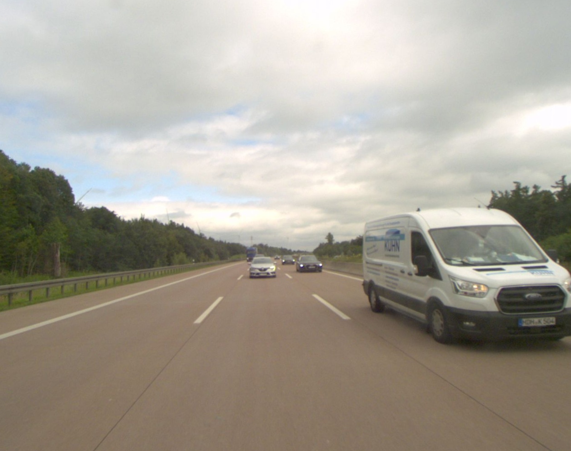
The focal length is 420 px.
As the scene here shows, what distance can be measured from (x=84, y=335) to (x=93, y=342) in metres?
0.82

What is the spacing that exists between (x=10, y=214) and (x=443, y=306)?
7751 cm

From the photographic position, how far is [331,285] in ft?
68.2

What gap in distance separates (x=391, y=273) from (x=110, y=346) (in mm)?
6593

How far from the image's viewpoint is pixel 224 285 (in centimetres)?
2241

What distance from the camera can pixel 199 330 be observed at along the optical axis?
9.14m

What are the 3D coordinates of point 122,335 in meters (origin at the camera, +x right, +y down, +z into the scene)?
(-3.58, 2.40, 8.68)

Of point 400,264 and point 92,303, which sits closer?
point 400,264

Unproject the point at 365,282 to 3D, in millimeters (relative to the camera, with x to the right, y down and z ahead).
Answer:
(2173, 1600, 11520)

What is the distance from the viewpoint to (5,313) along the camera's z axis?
505 inches

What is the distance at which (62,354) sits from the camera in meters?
6.99

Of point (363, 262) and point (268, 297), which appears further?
point (268, 297)

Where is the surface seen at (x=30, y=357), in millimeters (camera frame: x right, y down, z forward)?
(-4482, 2319, 6843)

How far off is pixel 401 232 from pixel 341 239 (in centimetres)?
312

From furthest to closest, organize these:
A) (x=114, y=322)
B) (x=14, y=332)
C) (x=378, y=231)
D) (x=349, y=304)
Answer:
(x=349, y=304) → (x=378, y=231) → (x=114, y=322) → (x=14, y=332)

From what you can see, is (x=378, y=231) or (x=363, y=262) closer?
(x=363, y=262)

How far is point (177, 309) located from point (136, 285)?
491 inches

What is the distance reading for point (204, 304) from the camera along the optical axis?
14.2m

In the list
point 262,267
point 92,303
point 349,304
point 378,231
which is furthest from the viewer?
point 262,267

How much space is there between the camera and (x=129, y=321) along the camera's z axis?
1071 centimetres

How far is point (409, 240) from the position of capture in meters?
11.7

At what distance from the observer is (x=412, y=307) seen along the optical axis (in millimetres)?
9894

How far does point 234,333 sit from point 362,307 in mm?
4958
